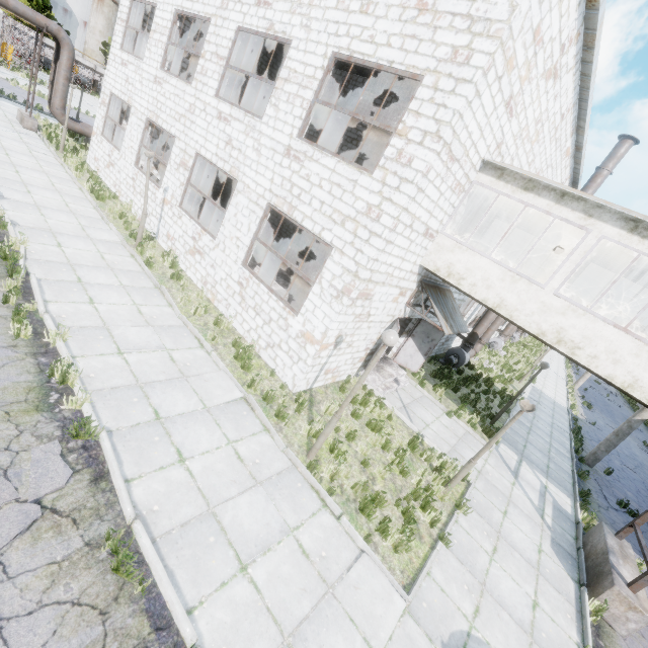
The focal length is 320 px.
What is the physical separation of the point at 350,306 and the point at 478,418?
871 cm

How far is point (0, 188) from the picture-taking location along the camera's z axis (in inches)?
416

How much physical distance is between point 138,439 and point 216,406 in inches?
69.4

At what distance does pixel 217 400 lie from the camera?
23.8ft

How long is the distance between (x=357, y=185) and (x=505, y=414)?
14110 mm

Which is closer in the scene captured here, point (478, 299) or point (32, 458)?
point (32, 458)

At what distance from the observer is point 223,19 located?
10.7 m

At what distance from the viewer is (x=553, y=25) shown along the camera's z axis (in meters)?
6.81

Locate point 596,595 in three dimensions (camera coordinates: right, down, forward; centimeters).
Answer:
(628, 626, 746)

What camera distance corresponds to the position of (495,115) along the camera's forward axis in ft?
24.3

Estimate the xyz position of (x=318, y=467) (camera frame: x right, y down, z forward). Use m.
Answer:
(-0.12, 3.14, 7.09)

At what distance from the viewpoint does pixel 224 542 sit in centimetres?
489

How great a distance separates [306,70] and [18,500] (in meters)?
10.6

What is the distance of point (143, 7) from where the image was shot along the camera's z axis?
15.6m

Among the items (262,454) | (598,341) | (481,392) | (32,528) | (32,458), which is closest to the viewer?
(32,528)

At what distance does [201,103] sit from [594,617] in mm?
18032

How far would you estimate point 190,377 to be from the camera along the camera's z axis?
7.50 metres

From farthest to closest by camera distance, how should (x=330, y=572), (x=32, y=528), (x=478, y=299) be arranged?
(x=478, y=299) > (x=330, y=572) > (x=32, y=528)

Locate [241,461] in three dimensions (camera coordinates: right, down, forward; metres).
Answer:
(-1.59, 2.65, 6.26)

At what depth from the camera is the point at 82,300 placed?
798cm

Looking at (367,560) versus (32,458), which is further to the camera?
(367,560)

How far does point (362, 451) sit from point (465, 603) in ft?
10.9

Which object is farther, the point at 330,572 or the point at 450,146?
the point at 450,146
